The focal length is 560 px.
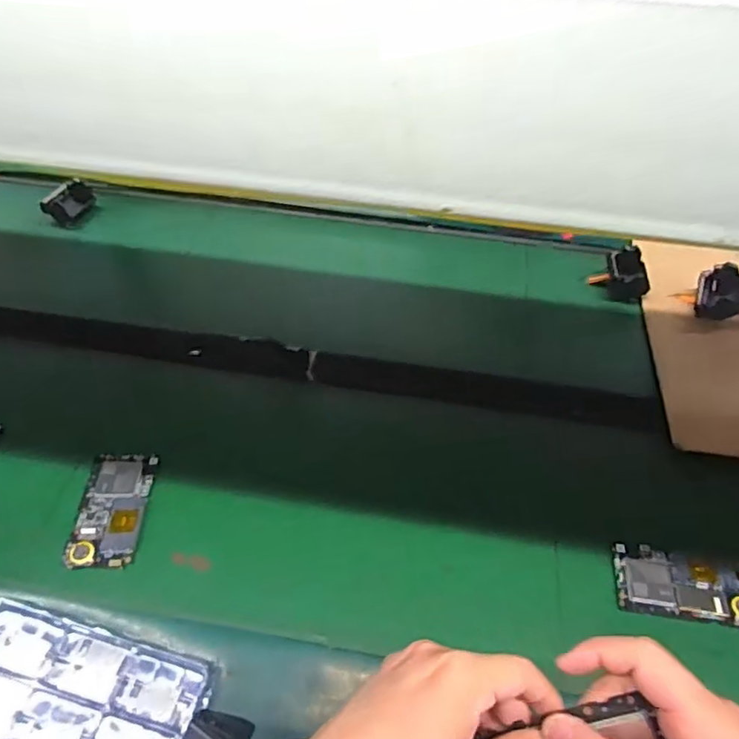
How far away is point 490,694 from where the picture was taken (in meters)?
0.264

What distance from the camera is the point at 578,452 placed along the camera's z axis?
1.997ft

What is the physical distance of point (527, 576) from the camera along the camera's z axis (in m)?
0.510

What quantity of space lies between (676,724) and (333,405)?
1.595ft

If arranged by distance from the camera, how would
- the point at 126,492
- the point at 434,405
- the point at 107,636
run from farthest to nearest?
1. the point at 434,405
2. the point at 126,492
3. the point at 107,636

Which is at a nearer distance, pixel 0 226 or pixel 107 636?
pixel 107 636

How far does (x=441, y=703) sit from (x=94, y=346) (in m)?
0.615

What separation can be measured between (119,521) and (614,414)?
0.523 metres

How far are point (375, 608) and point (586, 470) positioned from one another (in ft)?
0.906

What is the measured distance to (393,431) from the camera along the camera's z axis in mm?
679

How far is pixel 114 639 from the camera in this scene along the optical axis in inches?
17.76

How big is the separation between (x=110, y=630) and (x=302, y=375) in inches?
13.28

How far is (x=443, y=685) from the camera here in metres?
0.261

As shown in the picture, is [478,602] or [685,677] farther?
[478,602]

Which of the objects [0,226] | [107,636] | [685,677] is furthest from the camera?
[0,226]

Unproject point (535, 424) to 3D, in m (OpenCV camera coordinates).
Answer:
(0.188, 0.065, 0.631)

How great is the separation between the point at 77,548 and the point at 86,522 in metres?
0.028

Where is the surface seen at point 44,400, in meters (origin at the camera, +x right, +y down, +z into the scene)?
(-0.384, 0.039, 0.665)

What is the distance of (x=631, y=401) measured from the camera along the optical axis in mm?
600

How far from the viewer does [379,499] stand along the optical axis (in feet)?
2.200

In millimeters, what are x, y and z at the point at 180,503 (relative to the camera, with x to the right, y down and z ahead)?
(-191, 138, 558)

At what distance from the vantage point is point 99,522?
53.9cm
